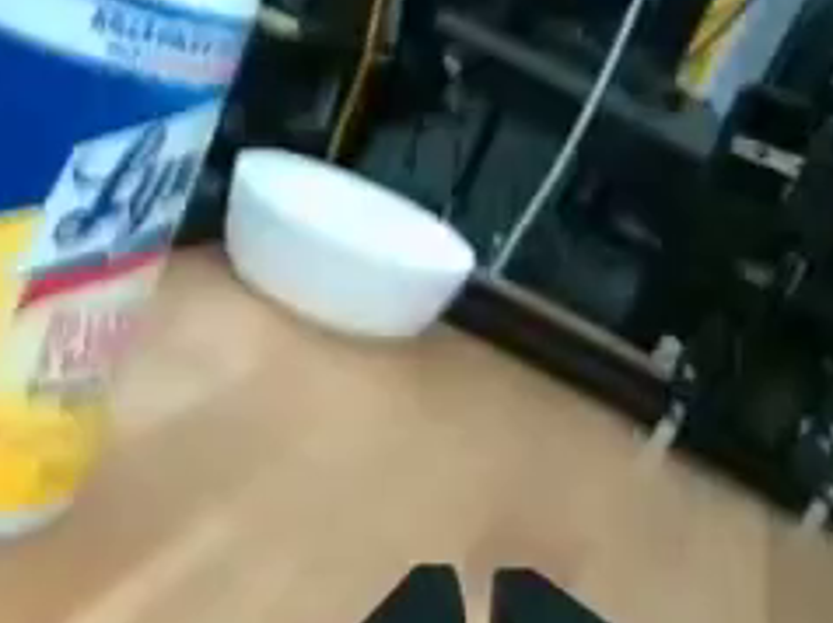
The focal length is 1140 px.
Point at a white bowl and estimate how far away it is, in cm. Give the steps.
Pixel: (341, 246)
Opposite edges: (231, 195), (447, 303)
Span in the image = √((447 - 231)² + (303 - 195)²) = 241 px
True span ≈ 14.0 cm
Depth = focal length · true span / span in the image = 1140 · 14.0 / 241 = 66.2 cm
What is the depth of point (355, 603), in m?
0.428
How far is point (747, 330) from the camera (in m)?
0.730
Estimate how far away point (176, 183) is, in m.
0.338
